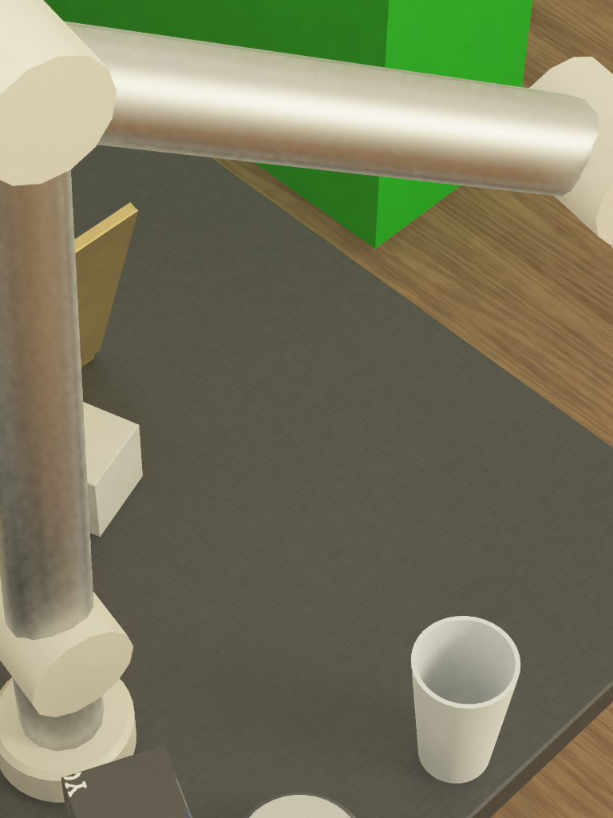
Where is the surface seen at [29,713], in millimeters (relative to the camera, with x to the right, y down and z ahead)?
(-170, 187, 1348)

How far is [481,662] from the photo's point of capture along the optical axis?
4.512 feet

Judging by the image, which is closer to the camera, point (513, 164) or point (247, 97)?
point (247, 97)

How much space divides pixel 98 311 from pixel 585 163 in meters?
0.509

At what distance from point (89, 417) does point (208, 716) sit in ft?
0.747

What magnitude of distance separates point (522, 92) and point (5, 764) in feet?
1.802

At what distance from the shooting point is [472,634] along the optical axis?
4.464 ft

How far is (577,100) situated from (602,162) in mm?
38

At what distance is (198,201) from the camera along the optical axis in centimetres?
172.7

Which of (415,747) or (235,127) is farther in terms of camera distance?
(415,747)

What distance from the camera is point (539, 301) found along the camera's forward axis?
2513 millimetres

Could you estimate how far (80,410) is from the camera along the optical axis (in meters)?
1.152

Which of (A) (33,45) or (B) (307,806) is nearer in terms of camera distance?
(A) (33,45)

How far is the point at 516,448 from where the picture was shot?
1574 millimetres

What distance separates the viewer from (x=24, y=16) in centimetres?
95.9

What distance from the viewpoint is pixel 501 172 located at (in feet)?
3.655

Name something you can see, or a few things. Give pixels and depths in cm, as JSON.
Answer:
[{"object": "cup", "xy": [461, 677], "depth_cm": 139.1}]

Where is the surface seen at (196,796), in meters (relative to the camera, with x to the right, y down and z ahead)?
(-0.070, 0.246, 1.391)
